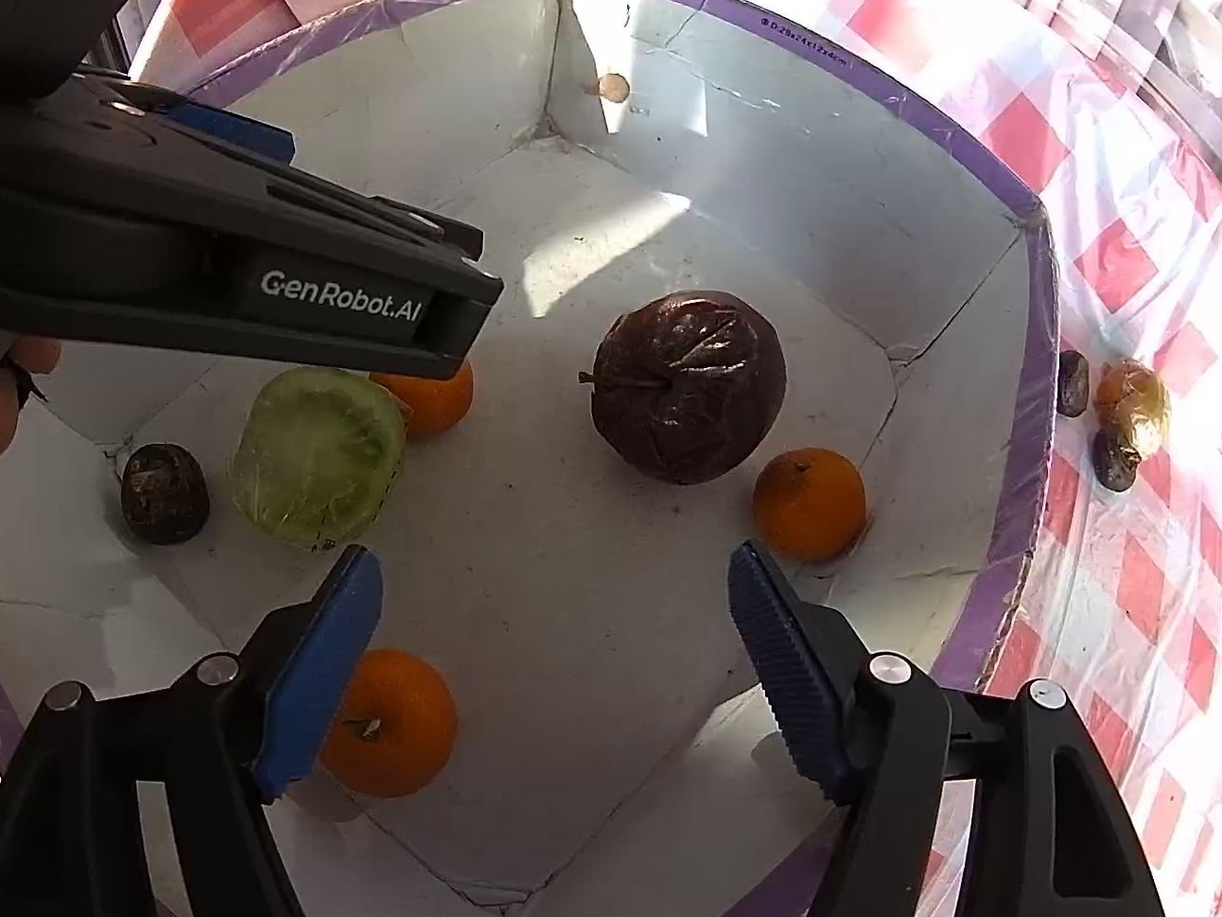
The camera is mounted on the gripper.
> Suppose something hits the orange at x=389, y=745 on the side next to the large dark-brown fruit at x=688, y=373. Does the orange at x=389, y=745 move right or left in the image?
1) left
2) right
1) left
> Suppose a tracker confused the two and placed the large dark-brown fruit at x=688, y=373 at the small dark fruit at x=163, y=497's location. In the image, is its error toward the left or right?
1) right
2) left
2) left
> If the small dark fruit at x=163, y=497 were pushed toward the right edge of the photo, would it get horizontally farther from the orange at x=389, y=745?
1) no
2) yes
1) no
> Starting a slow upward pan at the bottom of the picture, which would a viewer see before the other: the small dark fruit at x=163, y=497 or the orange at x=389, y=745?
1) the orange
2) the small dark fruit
1) the orange
